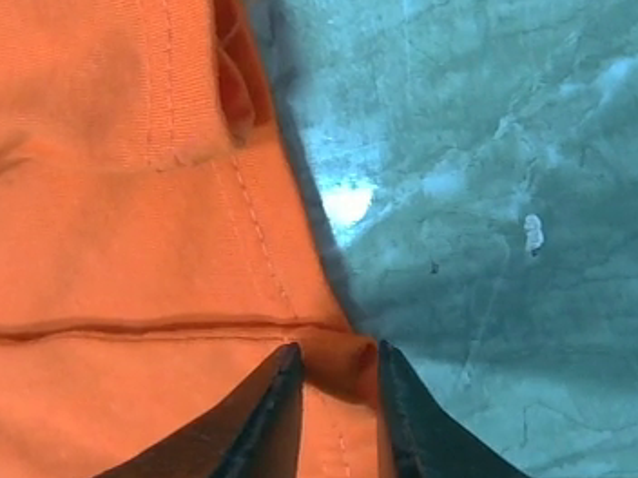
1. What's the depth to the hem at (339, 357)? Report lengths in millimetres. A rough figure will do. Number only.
156
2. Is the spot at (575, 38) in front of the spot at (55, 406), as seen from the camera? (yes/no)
Yes
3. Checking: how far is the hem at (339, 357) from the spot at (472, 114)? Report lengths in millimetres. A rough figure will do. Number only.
60
